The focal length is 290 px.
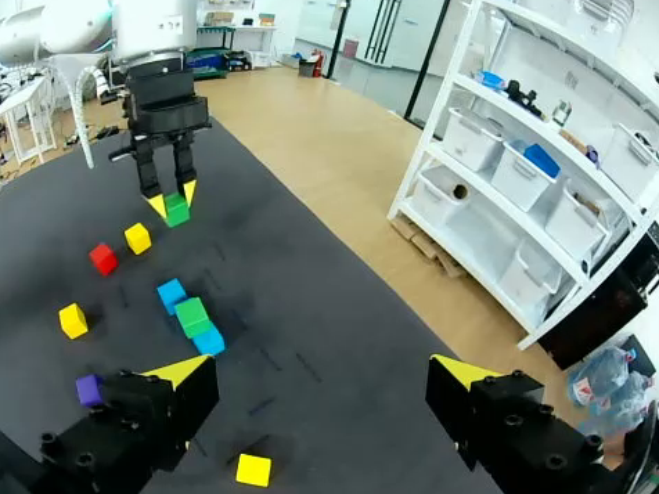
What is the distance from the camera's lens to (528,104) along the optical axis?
3.488 feet

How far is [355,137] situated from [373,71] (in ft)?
4.783

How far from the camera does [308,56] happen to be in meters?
3.475

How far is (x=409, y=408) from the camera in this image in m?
0.314

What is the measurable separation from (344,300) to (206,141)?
510 mm

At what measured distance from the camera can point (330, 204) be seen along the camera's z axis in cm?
171.8

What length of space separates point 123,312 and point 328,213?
1393 mm

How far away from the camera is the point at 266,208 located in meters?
0.512

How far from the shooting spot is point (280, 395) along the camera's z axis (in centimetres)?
30.0

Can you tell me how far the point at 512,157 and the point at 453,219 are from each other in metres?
0.599

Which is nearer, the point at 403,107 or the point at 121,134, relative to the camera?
the point at 121,134

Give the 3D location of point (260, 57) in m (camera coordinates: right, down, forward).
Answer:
(-0.909, -2.523, 3.216)

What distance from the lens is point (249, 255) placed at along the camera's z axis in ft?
1.416

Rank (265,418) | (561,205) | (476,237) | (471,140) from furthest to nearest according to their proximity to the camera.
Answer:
1. (476,237)
2. (471,140)
3. (561,205)
4. (265,418)

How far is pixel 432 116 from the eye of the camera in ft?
4.256

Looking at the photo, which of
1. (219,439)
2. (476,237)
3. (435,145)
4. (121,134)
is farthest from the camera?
(476,237)

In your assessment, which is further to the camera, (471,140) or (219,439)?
(471,140)

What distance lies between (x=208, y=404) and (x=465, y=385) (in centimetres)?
9.3

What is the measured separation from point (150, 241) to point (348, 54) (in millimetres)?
3792

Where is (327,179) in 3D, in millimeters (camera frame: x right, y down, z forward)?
(-14, -446, 1893)

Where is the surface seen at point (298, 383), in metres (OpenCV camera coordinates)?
(-0.037, 0.160, 0.314)

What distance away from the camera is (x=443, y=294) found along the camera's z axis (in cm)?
141.2

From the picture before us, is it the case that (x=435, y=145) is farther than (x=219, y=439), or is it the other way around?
(x=435, y=145)
